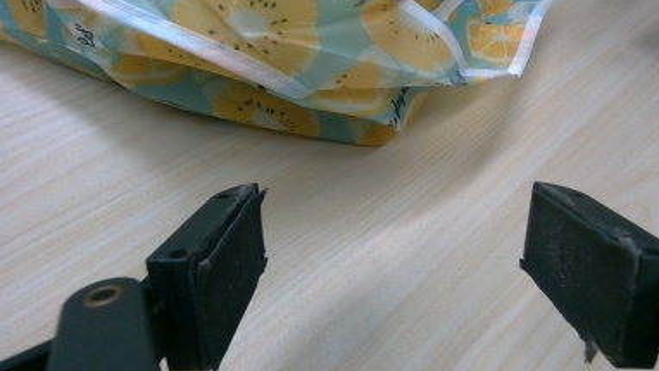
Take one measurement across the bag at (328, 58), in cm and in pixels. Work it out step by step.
True span ≈ 25.4 cm
Endpoints: (47, 58), (528, 58)
Apparent span = 528 − 47 = 481 px
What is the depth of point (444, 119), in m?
0.208
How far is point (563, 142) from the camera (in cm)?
20.5
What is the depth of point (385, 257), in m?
0.155
